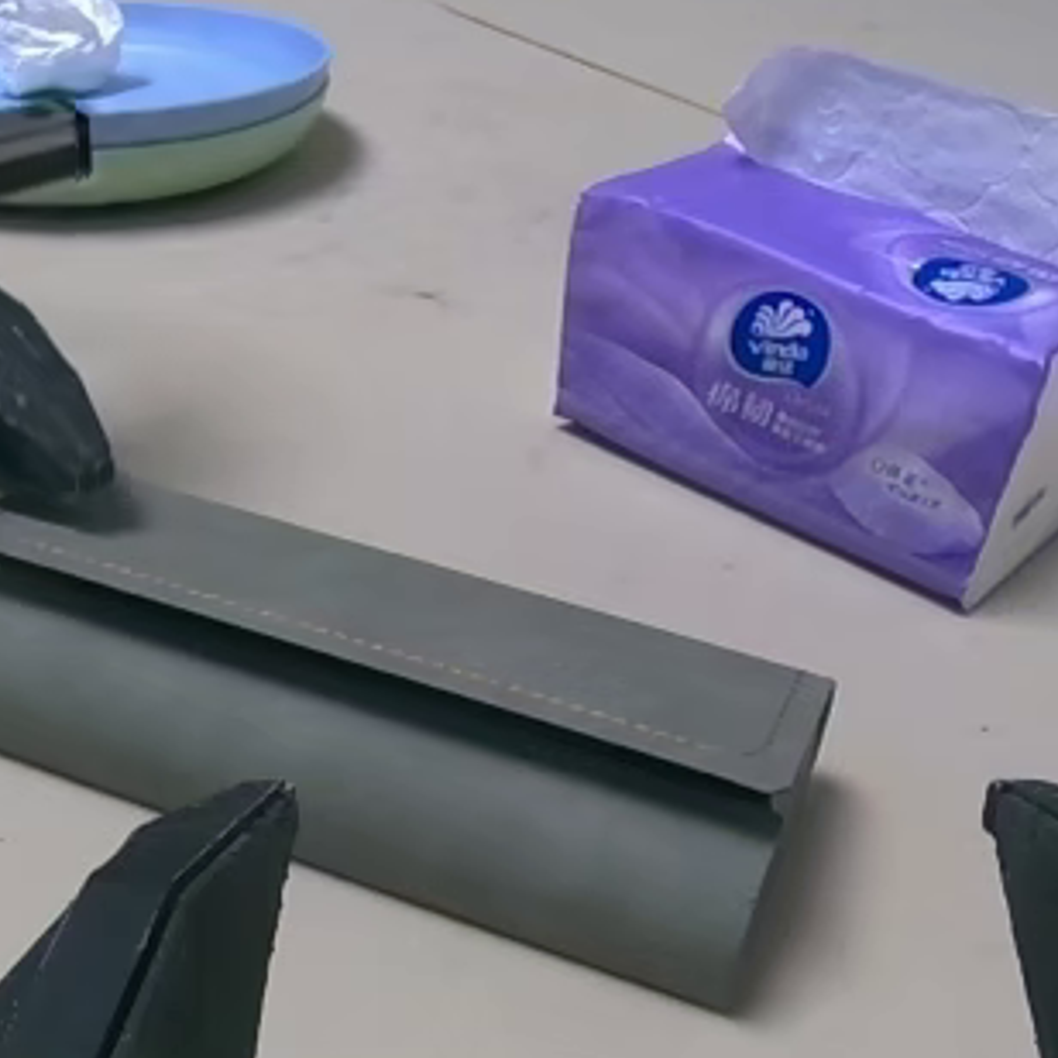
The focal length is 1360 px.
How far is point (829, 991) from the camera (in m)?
0.22
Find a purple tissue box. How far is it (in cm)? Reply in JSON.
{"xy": [901, 389], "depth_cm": 28.4}
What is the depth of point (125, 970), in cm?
9.1
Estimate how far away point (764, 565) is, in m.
0.31
